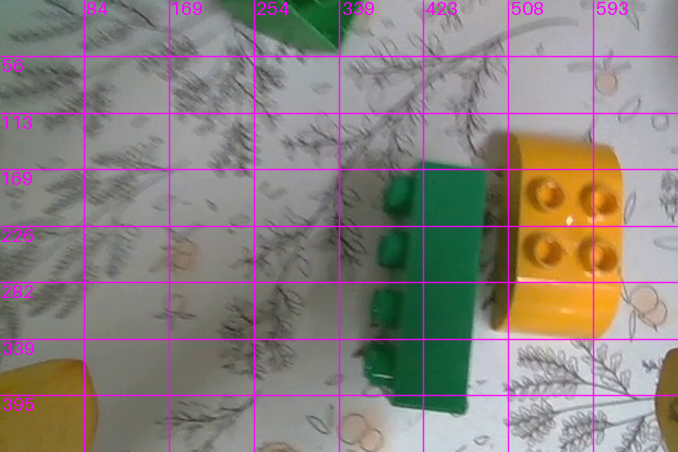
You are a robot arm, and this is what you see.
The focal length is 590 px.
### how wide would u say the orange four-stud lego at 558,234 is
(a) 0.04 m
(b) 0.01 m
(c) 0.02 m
a

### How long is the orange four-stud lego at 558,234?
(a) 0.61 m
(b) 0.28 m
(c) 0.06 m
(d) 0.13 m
c

